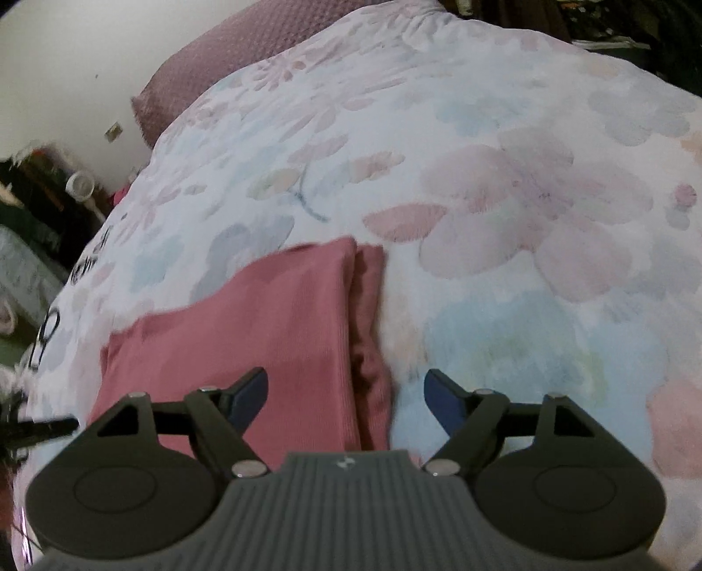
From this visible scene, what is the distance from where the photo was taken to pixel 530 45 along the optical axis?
501 mm

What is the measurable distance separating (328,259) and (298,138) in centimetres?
41.0

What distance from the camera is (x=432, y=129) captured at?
41.3 centimetres

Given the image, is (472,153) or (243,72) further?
(243,72)

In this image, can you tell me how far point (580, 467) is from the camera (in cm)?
4.7

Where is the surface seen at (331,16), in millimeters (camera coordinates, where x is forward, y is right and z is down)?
(1286, -99, -1393)

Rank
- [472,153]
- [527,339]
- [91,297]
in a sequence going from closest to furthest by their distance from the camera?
[527,339] → [472,153] → [91,297]

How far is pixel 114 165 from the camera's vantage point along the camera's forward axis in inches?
82.23

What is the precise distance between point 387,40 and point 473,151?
3.327ft

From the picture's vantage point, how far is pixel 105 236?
0.912 m

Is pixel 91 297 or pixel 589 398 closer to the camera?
pixel 589 398

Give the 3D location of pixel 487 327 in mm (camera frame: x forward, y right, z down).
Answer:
(211, 93, 28)

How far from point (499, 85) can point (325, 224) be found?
15.43 inches

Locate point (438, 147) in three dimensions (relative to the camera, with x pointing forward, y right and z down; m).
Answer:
(0.377, 0.109, -0.173)

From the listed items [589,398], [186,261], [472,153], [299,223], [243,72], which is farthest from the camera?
[243,72]

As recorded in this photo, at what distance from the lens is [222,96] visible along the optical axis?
1346mm

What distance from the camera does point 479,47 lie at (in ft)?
1.960

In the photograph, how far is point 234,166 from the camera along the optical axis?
66.6 centimetres

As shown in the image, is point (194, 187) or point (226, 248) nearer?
point (226, 248)

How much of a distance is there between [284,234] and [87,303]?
1.888 ft

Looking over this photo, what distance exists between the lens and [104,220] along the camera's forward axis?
2.152 metres

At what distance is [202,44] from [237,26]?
0.247 meters

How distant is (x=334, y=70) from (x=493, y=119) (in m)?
0.841
